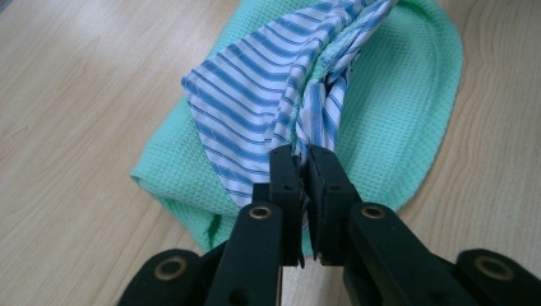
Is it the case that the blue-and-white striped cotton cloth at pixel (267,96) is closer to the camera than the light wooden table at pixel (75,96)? yes
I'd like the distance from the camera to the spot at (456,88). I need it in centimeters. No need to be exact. 14 centimeters
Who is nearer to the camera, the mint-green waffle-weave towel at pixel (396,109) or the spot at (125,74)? the mint-green waffle-weave towel at pixel (396,109)
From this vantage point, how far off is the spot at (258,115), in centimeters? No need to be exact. 13 centimeters
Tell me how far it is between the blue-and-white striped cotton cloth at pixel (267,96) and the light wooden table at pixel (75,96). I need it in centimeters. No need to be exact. 18 centimeters
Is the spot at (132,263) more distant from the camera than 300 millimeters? no
